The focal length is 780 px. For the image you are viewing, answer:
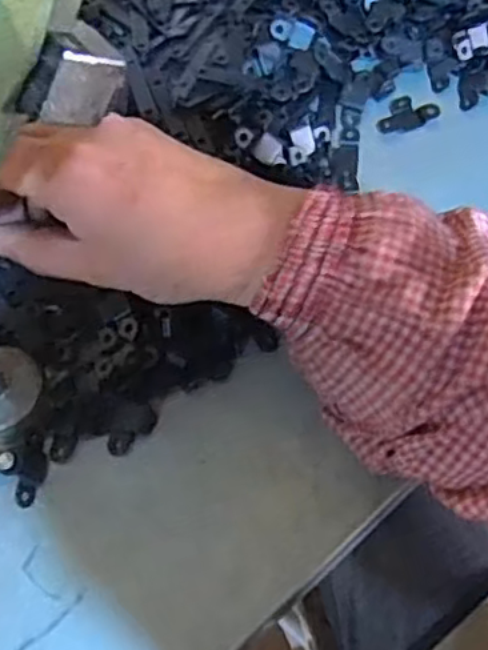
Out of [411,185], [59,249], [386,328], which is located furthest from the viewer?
[411,185]

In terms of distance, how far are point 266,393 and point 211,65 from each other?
0.179 m

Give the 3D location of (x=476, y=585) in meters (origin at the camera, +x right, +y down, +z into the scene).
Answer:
(0.147, 0.164, 0.484)

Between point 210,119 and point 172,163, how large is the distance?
11.3 centimetres

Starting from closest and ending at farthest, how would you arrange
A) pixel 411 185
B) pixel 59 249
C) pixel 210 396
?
pixel 59 249 → pixel 210 396 → pixel 411 185

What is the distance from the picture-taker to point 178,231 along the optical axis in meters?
0.296

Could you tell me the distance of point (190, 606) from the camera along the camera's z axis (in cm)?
32.7

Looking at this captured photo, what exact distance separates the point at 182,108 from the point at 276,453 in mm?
184

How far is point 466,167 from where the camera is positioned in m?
0.412

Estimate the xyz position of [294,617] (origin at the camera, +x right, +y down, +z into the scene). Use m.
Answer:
(0.039, 0.223, 0.599)

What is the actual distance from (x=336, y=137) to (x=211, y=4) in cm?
10.8

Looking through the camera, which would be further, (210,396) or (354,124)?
(354,124)

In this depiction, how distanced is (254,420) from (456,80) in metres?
0.222

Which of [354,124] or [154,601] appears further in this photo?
[354,124]

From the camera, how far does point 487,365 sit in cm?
27.4

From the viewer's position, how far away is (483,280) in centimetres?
28.3

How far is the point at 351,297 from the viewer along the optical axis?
0.289 m

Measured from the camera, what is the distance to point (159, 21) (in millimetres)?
438

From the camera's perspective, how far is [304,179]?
1.335 feet

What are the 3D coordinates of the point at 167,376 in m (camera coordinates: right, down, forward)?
(-0.034, 0.023, 0.363)

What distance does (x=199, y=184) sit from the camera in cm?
30.1

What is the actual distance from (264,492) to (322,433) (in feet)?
0.118

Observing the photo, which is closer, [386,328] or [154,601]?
[386,328]
